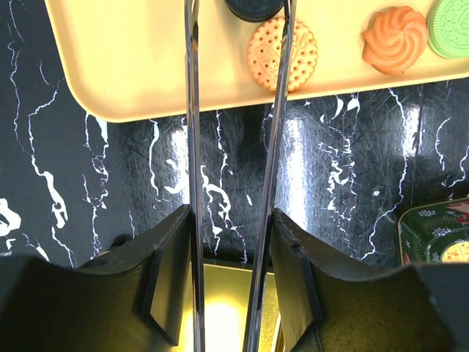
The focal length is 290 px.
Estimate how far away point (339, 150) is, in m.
0.22
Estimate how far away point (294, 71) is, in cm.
19.4
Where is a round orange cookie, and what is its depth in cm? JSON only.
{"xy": [266, 42], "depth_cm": 19.1}
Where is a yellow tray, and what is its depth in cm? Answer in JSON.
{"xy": [122, 47], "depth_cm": 20.7}
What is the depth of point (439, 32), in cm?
18.5
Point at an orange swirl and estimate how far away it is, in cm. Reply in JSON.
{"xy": [396, 39], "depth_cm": 18.4}
